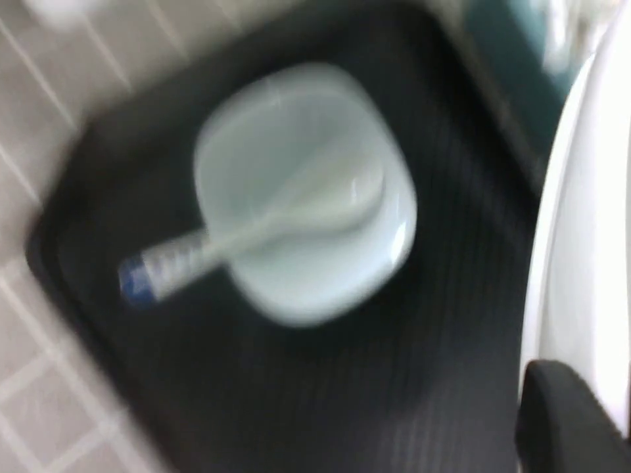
quick check: the plate at 605,230 or the surface at 303,441 closer to cam?
A) the plate at 605,230
B) the surface at 303,441
Answer: A) the plate at 605,230
Looking at this photo, what's the depth of the surface at 80,363?
A) 13.1 inches
B) 58.8 inches
C) 6.2 inches
D) 27.8 inches
Answer: A) 13.1 inches
what depth is the surface at 217,414 at
A) 9.3 inches
B) 13.9 inches
Answer: B) 13.9 inches
